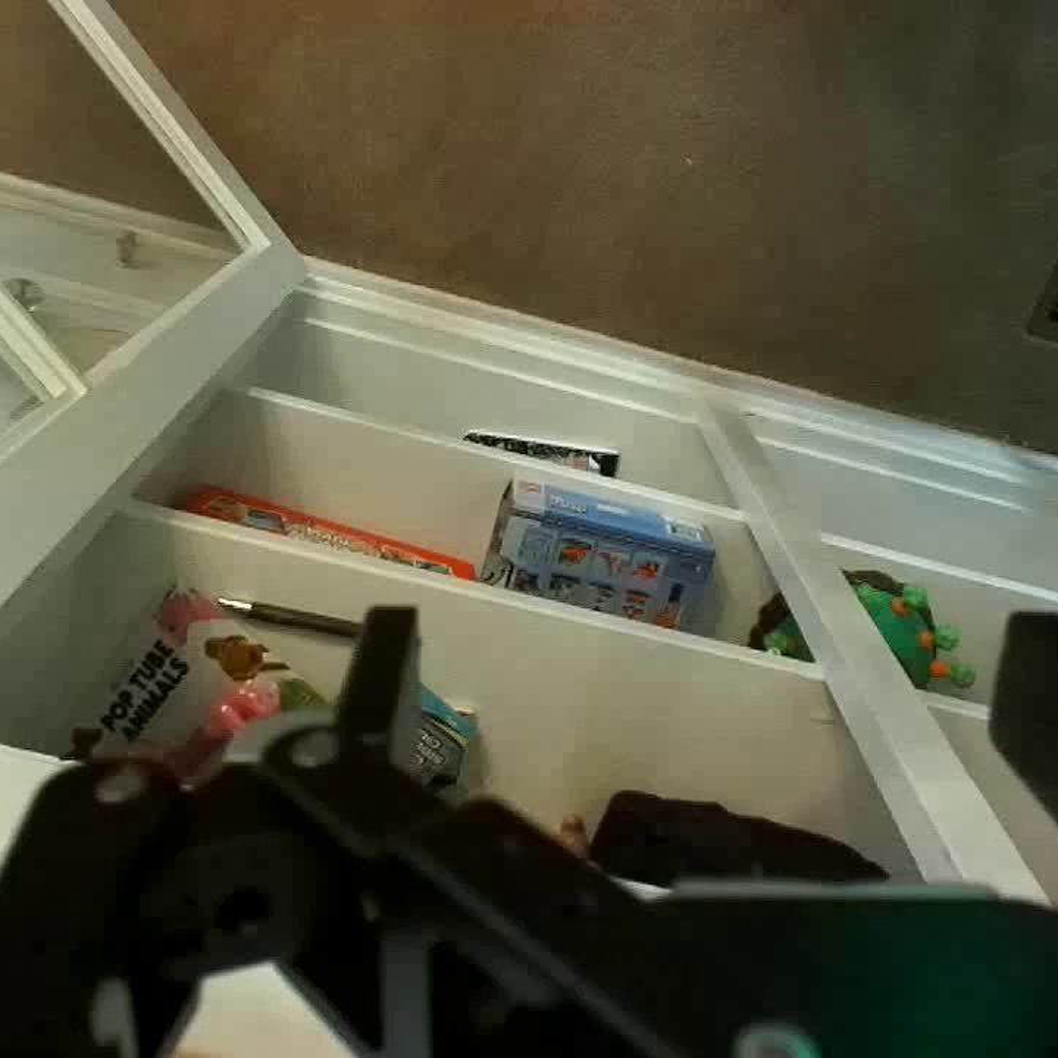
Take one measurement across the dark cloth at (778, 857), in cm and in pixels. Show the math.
Physical size ≈ 21.0 cm
Endpoints: (596, 830), (887, 874)
Size in the image = √((887 - 596)² + (874 - 830)²) = 294 px
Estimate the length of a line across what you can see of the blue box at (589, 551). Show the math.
Physical size ≈ 19.8 cm
Endpoints: (495, 527), (707, 581)
Size in the image = √((707 - 495)² + (581 - 527)²) = 219 px
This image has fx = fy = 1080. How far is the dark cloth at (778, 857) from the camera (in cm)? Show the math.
Depth = focal length · physical size / size in the image = 1080 · 21.0 / 294 = 77.1 cm
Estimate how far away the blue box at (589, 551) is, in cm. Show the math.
Depth = focal length · physical size / size in the image = 1080 · 19.8 / 219 = 97.6 cm
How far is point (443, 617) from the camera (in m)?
0.742
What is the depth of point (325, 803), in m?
0.106
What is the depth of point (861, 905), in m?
0.095
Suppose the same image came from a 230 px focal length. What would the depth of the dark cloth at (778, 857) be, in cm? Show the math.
Depth = focal length · physical size / size in the image = 230 · 21.0 / 294 = 16.4 cm
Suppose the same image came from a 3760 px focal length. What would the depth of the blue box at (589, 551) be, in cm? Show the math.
Depth = focal length · physical size / size in the image = 3760 · 19.8 / 219 = 339.9 cm
